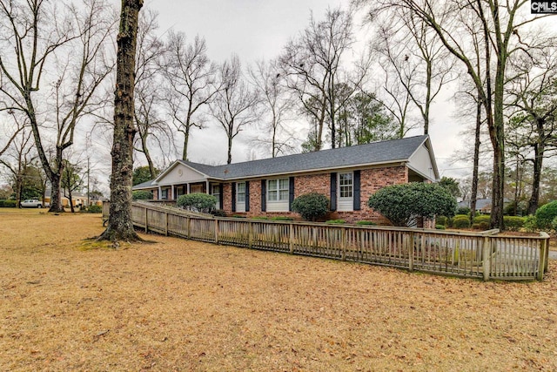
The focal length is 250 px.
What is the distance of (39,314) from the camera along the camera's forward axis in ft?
9.99

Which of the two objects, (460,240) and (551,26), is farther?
(551,26)

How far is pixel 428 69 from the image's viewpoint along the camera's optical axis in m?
18.3

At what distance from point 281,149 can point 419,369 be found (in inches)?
984

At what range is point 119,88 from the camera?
23.9ft

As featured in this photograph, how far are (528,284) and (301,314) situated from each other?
480 cm

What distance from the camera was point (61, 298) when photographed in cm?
352

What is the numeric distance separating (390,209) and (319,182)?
4112mm

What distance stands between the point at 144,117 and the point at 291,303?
986 inches

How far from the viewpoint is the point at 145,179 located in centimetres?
3569

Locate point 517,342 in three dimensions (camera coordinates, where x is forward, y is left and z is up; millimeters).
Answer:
(2803, -2726, -1787)

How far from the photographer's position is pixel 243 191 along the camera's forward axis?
1573 centimetres

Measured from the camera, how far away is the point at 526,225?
12.3 meters

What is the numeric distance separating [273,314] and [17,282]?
429 cm

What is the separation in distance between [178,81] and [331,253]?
25102 millimetres

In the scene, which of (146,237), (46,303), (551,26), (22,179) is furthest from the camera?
(22,179)

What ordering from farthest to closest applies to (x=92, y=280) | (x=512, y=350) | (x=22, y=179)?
(x=22, y=179)
(x=92, y=280)
(x=512, y=350)

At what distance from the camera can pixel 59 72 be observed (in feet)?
63.5

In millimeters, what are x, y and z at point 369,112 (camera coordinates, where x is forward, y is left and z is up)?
(23984, -8879, 7137)

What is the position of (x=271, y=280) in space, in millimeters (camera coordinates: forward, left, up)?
(4758, 126, -1820)

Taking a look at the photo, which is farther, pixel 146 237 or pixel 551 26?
pixel 551 26

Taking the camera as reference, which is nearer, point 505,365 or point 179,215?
point 505,365

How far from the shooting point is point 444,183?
31281 millimetres
